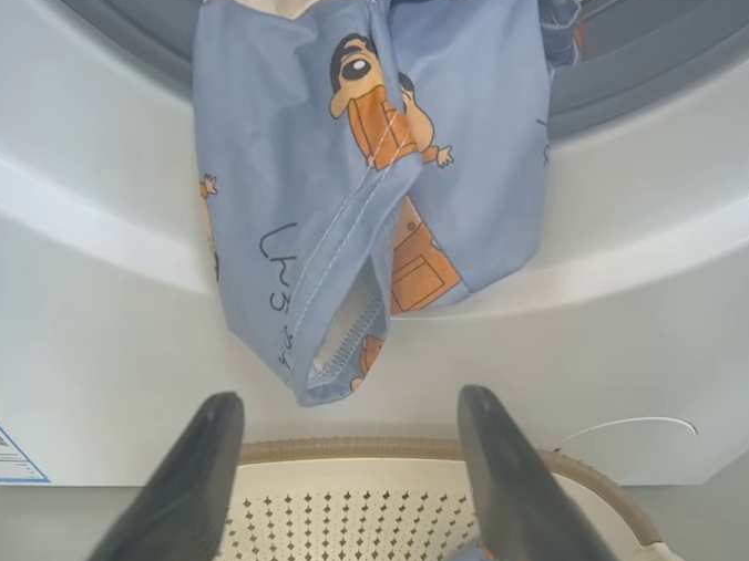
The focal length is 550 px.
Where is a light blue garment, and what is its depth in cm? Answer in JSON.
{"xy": [373, 80], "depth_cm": 16.7}
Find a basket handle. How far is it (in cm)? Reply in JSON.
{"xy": [664, 559], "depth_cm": 27.1}
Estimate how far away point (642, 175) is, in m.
0.22
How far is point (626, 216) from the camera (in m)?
0.23
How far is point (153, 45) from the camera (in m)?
0.19
